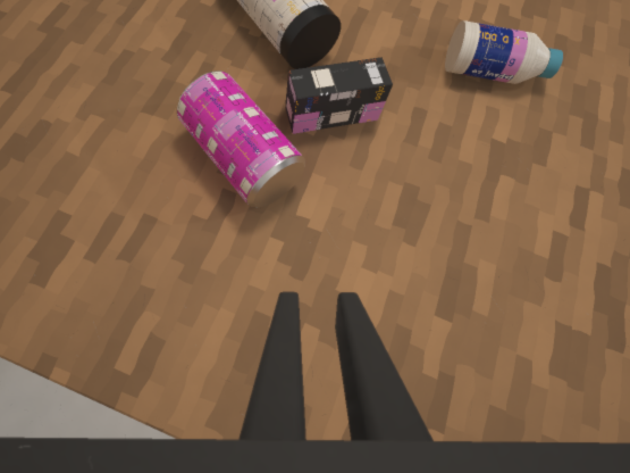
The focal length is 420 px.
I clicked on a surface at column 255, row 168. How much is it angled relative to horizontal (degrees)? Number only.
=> 30
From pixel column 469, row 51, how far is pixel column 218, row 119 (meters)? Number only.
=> 0.276
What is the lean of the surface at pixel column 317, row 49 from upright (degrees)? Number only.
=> 0
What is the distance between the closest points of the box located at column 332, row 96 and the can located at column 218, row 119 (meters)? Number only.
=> 0.026
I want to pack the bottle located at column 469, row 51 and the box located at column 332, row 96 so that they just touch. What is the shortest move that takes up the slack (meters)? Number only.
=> 0.091
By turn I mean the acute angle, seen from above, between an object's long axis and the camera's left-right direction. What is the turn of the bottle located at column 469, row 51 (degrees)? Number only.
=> 9
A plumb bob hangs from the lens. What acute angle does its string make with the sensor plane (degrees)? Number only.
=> 69
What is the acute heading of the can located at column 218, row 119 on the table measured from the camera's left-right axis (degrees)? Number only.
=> 50
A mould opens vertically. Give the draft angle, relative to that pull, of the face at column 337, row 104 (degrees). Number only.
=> 0
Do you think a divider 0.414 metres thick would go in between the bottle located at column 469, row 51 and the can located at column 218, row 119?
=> no
